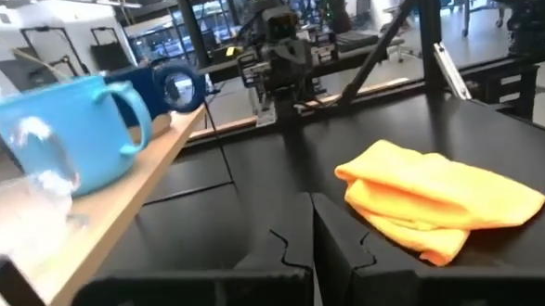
### Find which of the spot at pixel (x=80, y=126) and the spot at pixel (x=14, y=215) lies farther from the camera.
The spot at pixel (x=80, y=126)

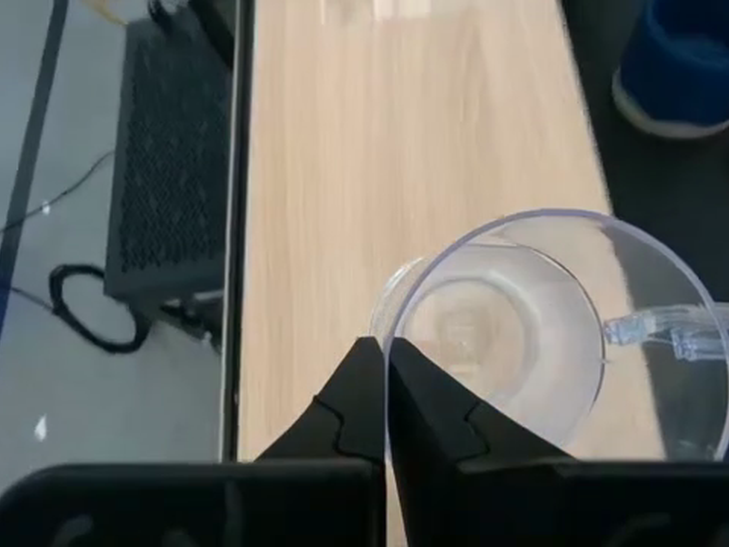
### Find which of the spot at pixel (x=337, y=409) and the spot at pixel (x=205, y=447) lies farther from the camera.
The spot at pixel (x=205, y=447)

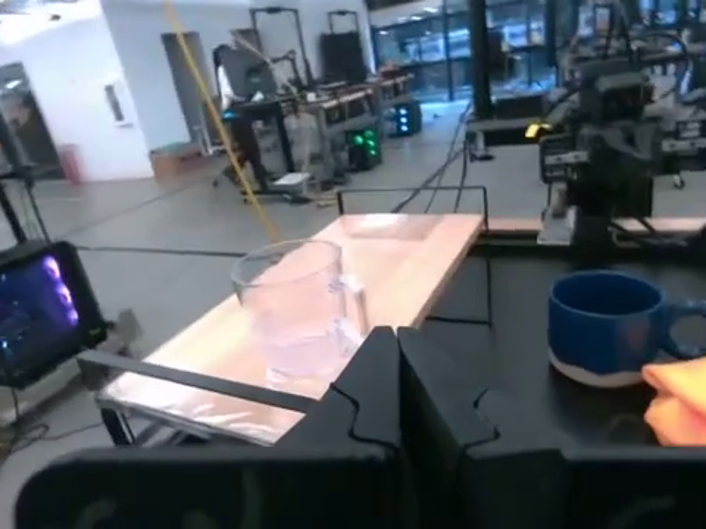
### Find which of the spot at pixel (x=330, y=319) and the spot at pixel (x=241, y=365) lies farther from the camera.
The spot at pixel (x=241, y=365)

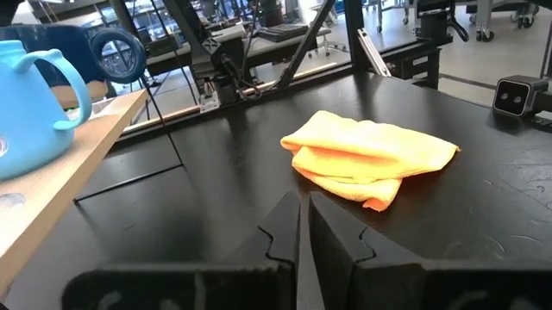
### Find which of the spot at pixel (x=529, y=71) and the spot at pixel (x=276, y=145) lies farther from the camera.
The spot at pixel (x=529, y=71)

